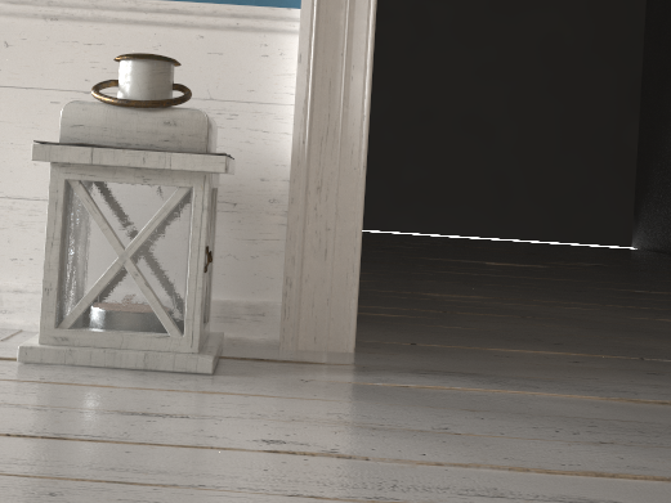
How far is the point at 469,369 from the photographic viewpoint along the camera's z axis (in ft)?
6.25

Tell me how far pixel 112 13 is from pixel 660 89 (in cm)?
618

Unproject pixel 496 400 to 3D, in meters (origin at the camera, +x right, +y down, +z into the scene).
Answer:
(0.23, 0.21, 1.64)

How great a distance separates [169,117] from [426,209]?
21.0 ft

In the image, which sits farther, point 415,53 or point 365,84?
point 415,53

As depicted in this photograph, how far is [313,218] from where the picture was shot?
1985mm

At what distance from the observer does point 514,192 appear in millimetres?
8048

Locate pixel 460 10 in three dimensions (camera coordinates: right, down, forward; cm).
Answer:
(88, -170, 797)

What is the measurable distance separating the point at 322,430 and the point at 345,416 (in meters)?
0.11

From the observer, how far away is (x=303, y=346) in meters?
1.99

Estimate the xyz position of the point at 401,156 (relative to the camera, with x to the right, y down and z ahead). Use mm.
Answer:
(462, -672, 8014)

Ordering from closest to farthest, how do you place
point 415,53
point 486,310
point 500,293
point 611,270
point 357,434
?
point 357,434
point 486,310
point 500,293
point 611,270
point 415,53

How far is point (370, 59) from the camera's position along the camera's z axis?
1977 millimetres

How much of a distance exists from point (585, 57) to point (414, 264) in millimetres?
3996

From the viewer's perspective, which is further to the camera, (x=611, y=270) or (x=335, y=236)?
(x=611, y=270)

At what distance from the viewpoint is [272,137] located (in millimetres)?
2007

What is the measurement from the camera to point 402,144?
26.3 ft

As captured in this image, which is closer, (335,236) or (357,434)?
(357,434)

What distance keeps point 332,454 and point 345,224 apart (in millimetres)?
804

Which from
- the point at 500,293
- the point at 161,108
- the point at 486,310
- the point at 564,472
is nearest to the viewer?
the point at 564,472

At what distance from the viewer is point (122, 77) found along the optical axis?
176cm

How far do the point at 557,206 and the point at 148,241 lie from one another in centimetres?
662

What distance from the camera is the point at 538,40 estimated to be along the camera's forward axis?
8.00m
